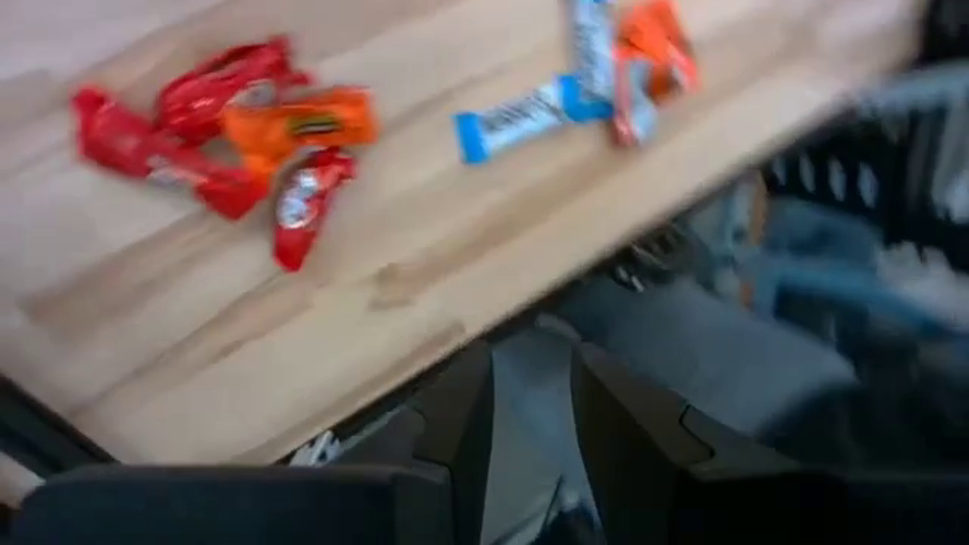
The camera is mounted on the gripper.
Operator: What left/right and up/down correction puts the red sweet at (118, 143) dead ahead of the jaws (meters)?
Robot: left 0.191 m / up 0.036 m
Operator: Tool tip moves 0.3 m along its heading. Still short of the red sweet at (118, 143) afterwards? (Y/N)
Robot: N
